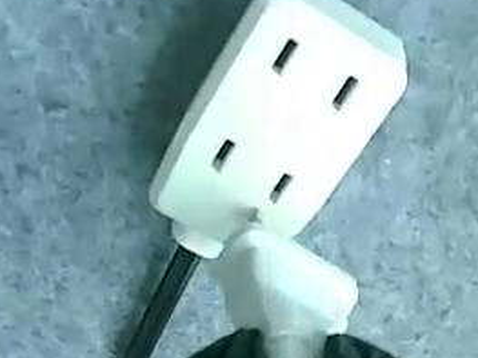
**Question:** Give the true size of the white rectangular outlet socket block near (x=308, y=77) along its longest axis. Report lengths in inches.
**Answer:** 2.2 inches

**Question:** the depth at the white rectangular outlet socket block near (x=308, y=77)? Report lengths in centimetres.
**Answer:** 13.7 centimetres

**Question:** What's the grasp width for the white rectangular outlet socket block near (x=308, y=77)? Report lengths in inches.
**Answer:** 1.1 inches

